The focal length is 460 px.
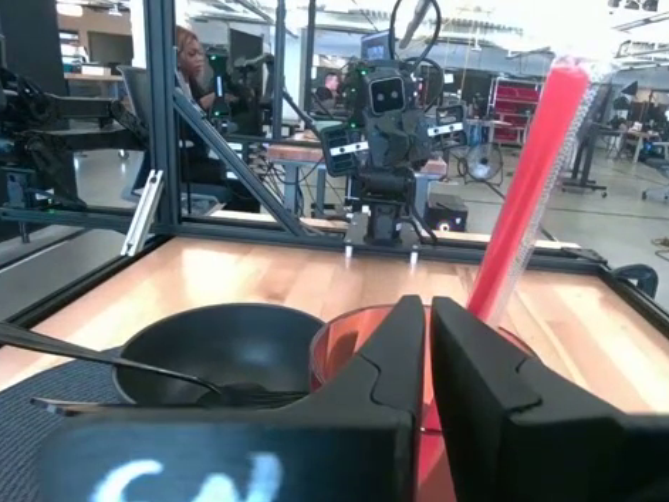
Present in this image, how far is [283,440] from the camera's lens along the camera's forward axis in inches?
1.40

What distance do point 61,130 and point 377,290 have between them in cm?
54.5

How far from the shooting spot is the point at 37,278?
2.09m

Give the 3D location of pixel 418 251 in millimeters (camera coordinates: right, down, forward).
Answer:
(137, 0, 739)

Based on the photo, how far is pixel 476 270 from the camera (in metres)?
0.71

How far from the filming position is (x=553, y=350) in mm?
495

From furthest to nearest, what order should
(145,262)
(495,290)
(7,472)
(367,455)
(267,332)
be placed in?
(145,262)
(267,332)
(7,472)
(495,290)
(367,455)

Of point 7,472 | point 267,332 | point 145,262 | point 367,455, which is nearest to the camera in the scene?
point 367,455

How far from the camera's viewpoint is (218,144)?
0.73 metres

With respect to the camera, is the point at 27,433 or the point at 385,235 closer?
the point at 27,433

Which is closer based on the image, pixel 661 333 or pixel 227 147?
pixel 661 333

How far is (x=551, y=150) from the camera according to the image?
0.07 m

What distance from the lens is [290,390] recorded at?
0.37 meters

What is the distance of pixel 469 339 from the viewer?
0.08 meters

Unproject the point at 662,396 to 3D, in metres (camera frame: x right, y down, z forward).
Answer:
(0.321, 0.142, 0.422)

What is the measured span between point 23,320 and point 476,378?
1.793 ft

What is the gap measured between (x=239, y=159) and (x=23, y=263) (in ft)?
6.47

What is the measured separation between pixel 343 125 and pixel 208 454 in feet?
1.88

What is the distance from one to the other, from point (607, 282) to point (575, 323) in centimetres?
17.9

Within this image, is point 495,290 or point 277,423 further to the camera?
point 495,290

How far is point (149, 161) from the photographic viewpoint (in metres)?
0.74

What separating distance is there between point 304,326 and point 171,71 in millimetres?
498

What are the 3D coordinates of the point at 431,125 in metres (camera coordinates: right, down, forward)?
(0.127, -0.164, 0.594)
